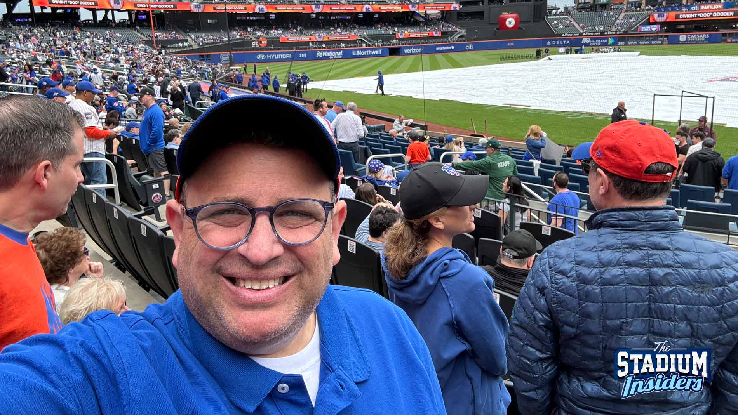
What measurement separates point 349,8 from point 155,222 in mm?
65480

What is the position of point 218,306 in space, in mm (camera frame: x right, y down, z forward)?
(-300, 198, 1039)

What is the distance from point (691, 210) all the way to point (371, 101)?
22.9m

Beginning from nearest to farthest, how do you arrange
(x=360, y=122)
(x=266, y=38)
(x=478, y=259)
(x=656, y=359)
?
(x=656, y=359), (x=478, y=259), (x=360, y=122), (x=266, y=38)

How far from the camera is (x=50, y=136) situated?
87.4 inches

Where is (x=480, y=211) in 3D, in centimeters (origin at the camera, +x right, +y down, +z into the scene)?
(142, 5, 666)

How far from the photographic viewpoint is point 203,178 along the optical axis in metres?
1.10

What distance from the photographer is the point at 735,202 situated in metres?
9.08

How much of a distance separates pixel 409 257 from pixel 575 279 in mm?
733

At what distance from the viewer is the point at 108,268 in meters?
5.80

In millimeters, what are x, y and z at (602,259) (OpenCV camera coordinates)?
(881, 197, 1972)

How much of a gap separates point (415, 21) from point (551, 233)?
250 feet

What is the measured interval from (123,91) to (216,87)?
3.76 meters

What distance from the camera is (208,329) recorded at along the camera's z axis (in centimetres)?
103

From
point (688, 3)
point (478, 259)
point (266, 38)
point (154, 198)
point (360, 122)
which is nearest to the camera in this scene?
point (478, 259)

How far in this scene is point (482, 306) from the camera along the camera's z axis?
2.13 metres

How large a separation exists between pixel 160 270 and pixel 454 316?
10.5 ft

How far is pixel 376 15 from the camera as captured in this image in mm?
75875

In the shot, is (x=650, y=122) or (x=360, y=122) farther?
(x=650, y=122)

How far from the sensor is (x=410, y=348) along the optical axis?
1335mm

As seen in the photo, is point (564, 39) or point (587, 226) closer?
point (587, 226)

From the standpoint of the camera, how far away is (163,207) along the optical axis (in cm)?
788

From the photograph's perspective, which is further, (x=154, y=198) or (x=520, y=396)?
(x=154, y=198)
